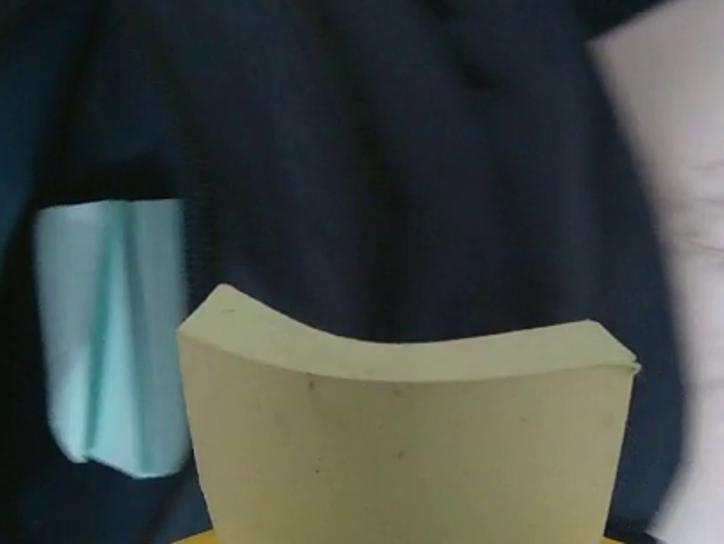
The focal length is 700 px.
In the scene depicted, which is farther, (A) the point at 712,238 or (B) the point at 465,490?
(A) the point at 712,238

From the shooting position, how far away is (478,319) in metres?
0.16

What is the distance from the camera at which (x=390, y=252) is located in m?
0.16

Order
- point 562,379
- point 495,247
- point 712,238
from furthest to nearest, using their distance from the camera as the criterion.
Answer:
1. point 712,238
2. point 495,247
3. point 562,379

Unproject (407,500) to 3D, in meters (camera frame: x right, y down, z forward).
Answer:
(0.004, 0.021, 0.062)

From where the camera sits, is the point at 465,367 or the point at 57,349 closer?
the point at 465,367

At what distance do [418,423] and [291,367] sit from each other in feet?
0.04

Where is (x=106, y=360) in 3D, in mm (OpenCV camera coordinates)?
(-72, 25, 201)

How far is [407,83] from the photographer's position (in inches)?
6.28

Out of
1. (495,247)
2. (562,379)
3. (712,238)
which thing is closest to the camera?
(562,379)

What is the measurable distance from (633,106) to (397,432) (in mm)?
169

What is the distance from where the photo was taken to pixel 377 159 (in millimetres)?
160

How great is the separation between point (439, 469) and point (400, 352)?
1.1 cm

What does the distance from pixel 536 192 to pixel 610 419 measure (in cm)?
9.6

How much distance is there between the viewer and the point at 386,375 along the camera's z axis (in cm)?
6.0

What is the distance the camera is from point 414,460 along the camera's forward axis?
0.06 metres

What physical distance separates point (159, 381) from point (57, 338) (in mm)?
40

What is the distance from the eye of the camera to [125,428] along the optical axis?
19.9 centimetres

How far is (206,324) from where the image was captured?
7.1 centimetres

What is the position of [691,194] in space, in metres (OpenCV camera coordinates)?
(0.092, -0.022, 0.190)

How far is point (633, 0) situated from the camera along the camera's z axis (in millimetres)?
195
